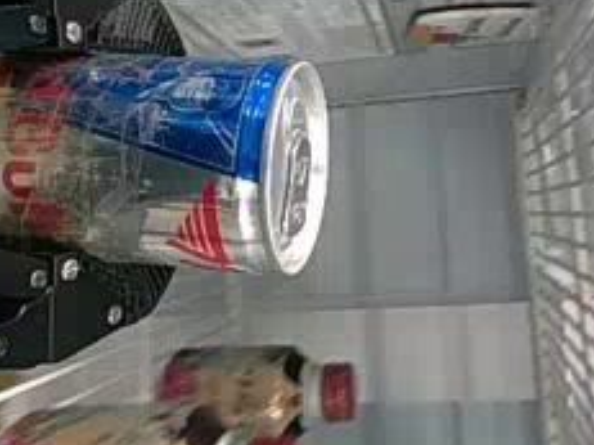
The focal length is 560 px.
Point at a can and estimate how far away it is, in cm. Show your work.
Location: (137, 158)
Opposite edges: (109, 258), (115, 55)
Size in pixels = √((115 − 109)² + (258 − 55)²) = 203 px
True size ≈ 5.1 cm
Distance from the camera = focal length × true size / size in pixels = 560 × 5.1 / 203 = 14.1 cm
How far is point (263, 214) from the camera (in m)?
0.125
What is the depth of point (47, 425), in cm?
24.5
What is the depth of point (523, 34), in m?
0.346
